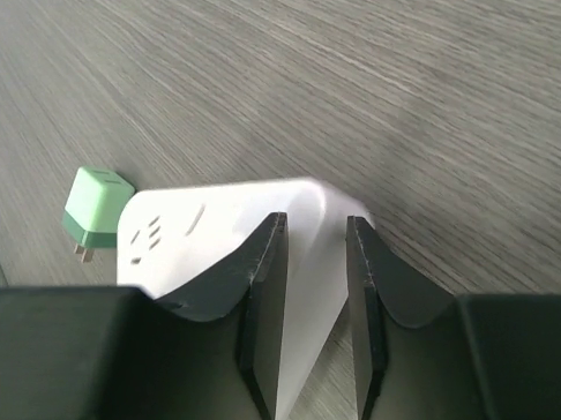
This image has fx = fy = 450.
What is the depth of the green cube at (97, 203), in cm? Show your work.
Physical size ≈ 5.2 cm
Edge pixels: (83, 247), (109, 171)
Size in the image = √((109 − 83)² + (247 − 171)²) = 80 px
Distance = focal length × physical size ÷ size in the image = 450 × 5.2 ÷ 80 = 29.2 cm
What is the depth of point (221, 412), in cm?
6.6
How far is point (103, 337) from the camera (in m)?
0.035
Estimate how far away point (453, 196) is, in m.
0.169
